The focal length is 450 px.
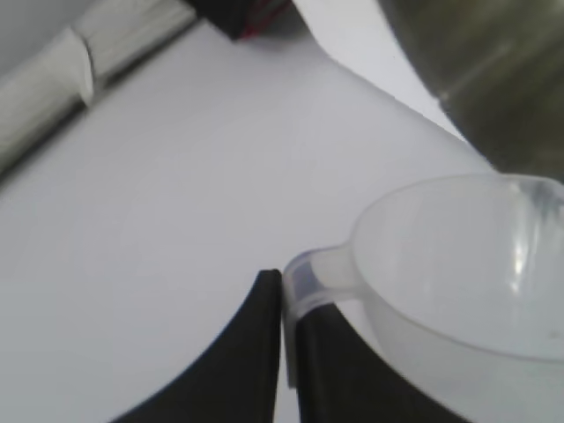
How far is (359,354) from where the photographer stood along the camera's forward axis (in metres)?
0.081

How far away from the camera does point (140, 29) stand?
585mm

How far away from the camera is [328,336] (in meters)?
0.087

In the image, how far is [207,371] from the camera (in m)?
0.075

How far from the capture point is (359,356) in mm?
80

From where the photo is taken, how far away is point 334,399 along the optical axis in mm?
66

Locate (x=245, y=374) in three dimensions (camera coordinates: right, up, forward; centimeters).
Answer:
(-0.7, -2.8, 7.4)

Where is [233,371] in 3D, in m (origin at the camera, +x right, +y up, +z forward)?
(-0.009, -0.028, 0.074)

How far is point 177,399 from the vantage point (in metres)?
0.066

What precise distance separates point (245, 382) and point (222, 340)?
0.016m

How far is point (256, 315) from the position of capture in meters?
0.094

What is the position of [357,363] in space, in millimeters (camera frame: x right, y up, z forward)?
(12, -28, 78)

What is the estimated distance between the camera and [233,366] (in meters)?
0.076

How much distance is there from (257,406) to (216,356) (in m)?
0.018
